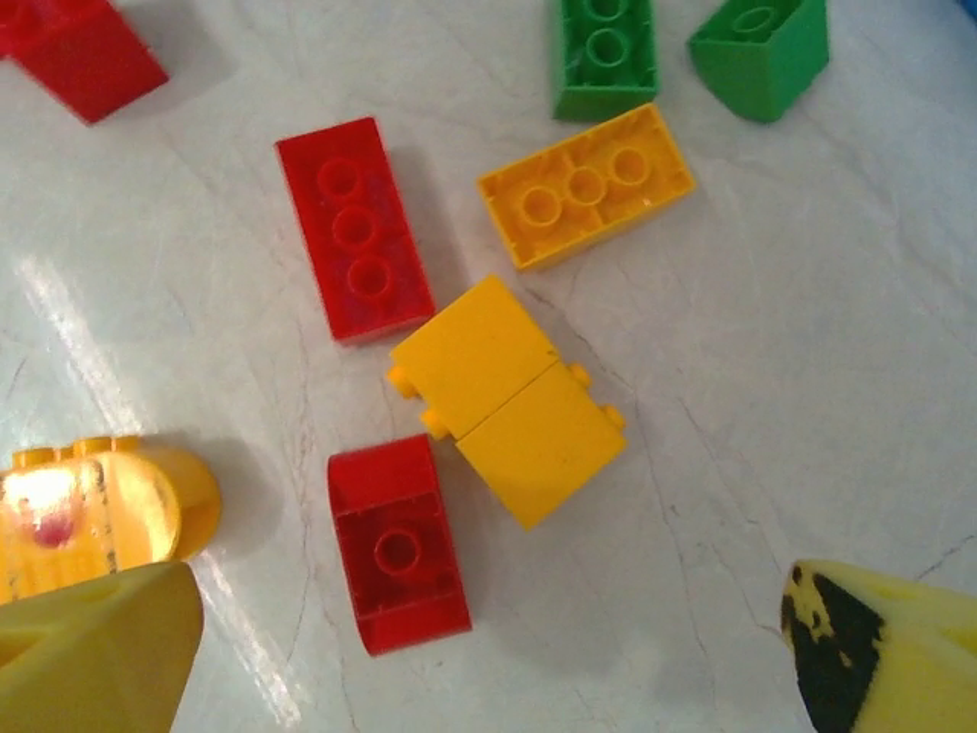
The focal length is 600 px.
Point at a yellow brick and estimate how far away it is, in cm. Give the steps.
Position in the image: (551, 439)
Edge pixels: (490, 488), (594, 403)
Apparent size = √((594 - 490)² + (488 - 403)²) = 134 px
Actual size ≈ 3.8 cm
Depth = focal length · actual size / apparent size = 600 · 3.8 / 134 = 17.0 cm
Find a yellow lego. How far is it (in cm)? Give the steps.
Position in the image: (588, 187)
Edge pixels: (498, 229), (676, 148)
Apparent size = √((676 - 498)² + (229 - 148)²) = 196 px
Actual size ≈ 6.3 cm
Depth = focal length · actual size / apparent size = 600 · 6.3 / 196 = 19.3 cm
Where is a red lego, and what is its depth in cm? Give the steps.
Position in the image: (385, 495)
Edge pixels: (373, 447), (418, 642)
Apparent size = √((418 - 373)² + (642 - 447)²) = 200 px
Actual size ≈ 5.9 cm
Depth = focal length · actual size / apparent size = 600 · 5.9 / 200 = 17.7 cm
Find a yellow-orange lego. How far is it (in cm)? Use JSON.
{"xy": [93, 507], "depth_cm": 15.8}
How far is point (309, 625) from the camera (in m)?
0.190
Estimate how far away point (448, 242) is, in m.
0.205
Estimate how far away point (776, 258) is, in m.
0.213
